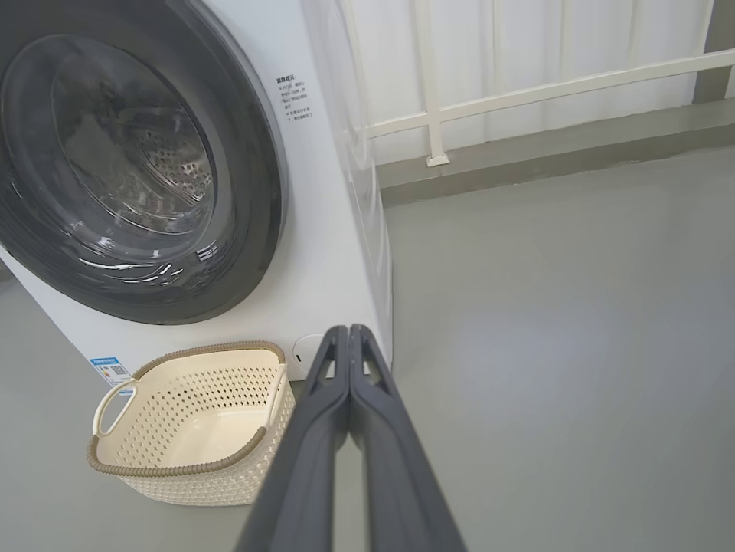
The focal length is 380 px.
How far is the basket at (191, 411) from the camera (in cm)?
57.1
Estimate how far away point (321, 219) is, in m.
0.47
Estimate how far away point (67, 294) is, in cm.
54.3
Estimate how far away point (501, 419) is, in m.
0.51
